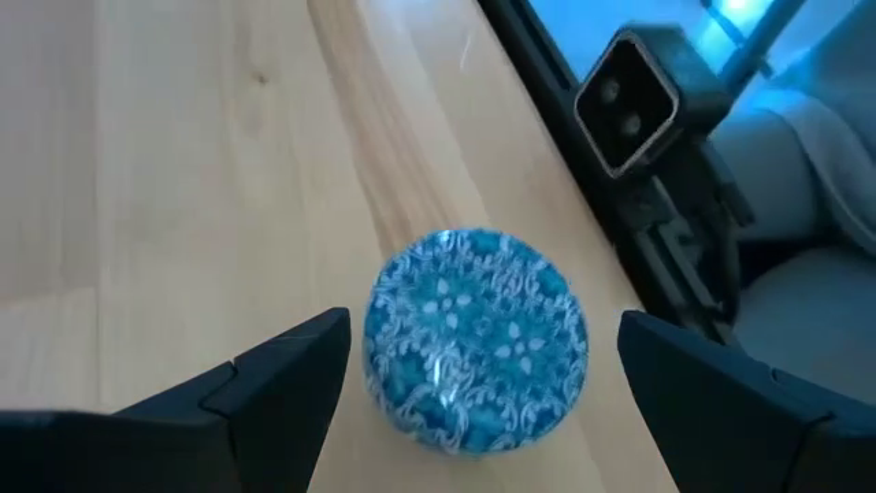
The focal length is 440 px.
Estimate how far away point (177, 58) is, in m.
0.195
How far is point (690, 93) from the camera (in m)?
0.152
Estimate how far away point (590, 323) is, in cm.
16.6
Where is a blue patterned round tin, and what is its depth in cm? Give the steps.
Position in the image: (477, 336)
Edge pixels: (363, 341), (587, 341)
Size in pixels = 587 - 363 = 224 px
True size ≈ 5.8 cm
Depth = focal length * true size / size in pixels = 440 * 5.8 / 224 = 11.4 cm
